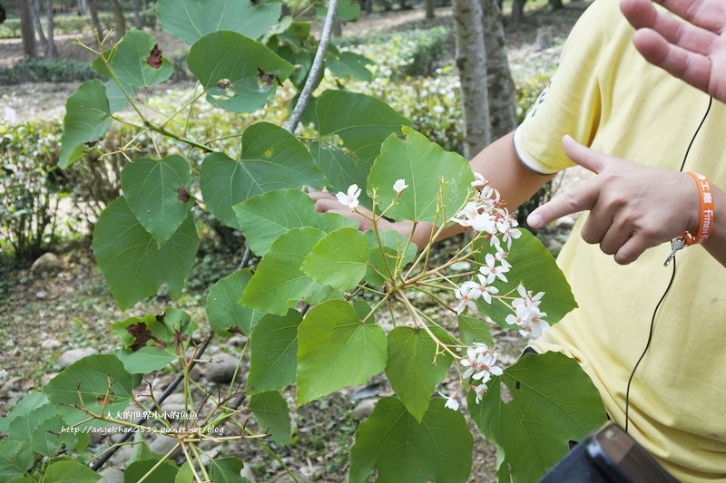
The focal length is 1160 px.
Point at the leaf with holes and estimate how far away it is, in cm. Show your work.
Position in the image: (256, 170)
Edge pixels: (201, 194), (307, 149)
Size in pixels = sqrt((307 - 201)^2 + (194 - 149)^2) = 115 px
Physical size ≈ 13.6 cm
Depth = focal length * physical size / size in pixels = 1160 * 13.6 / 115 = 137.2 cm
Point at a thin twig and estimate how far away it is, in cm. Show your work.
Position in the image: (154, 407)
Edge pixels: (94, 470), (210, 334)
Size in pixels = sqrt((210 - 94)^2 + (470 - 334)^2) = 179 px
Physical size ≈ 22.7 cm
Depth = focal length * physical size / size in pixels = 1160 * 22.7 / 179 = 147.1 cm
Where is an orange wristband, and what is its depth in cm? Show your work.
Position in the image: (703, 210)
Edge pixels: (700, 242), (704, 176)
Size in pixels = sqrt((704 - 700)^2 + (242 - 176)^2) = 66 px
Physical size ≈ 6.5 cm
Depth = focal length * physical size / size in pixels = 1160 * 6.5 / 66 = 114.2 cm
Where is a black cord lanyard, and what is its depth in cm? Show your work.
Position in the image: (669, 284)
Edge pixels: (625, 431), (710, 97)
Size in pixels = sqrt((710 - 625)^2 + (431 - 97)^2) = 345 px
Physical size ≈ 39.7 cm
Depth = focal length * physical size / size in pixels = 1160 * 39.7 / 345 = 133.5 cm
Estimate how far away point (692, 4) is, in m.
1.190
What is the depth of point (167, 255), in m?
1.415
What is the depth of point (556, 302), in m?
1.223
